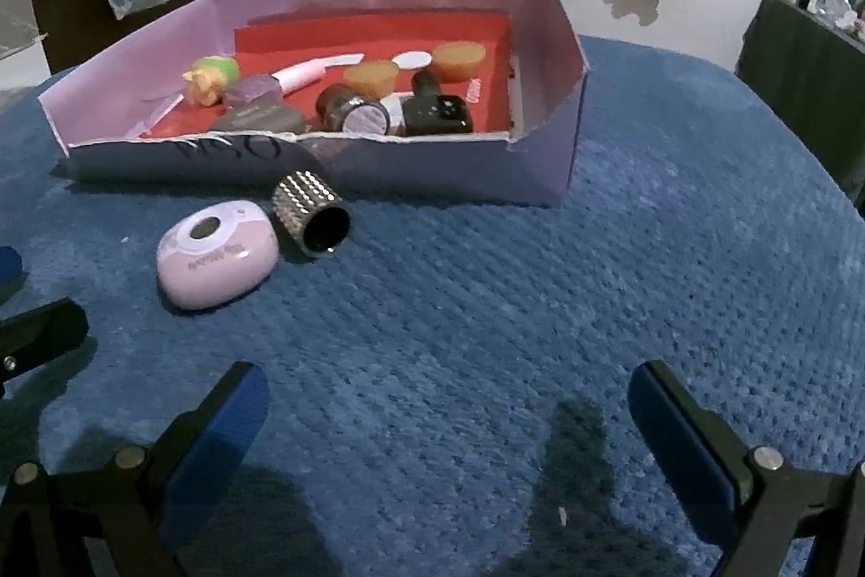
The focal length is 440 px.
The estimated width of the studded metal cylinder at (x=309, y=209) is 24 millimeters.
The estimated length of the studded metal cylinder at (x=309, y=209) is 35 millimeters.
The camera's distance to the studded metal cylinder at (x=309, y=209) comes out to 160 millimeters.
